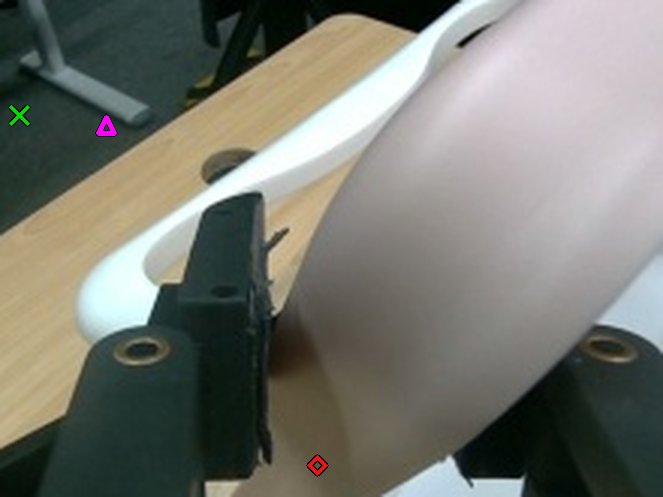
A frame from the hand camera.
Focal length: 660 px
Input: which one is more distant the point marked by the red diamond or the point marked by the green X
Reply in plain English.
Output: It's the point marked by the green X.
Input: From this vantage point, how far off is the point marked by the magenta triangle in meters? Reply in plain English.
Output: It's about 1.693 m away.
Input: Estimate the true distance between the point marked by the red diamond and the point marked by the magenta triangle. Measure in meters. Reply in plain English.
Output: Somewhere around 1.743 m.
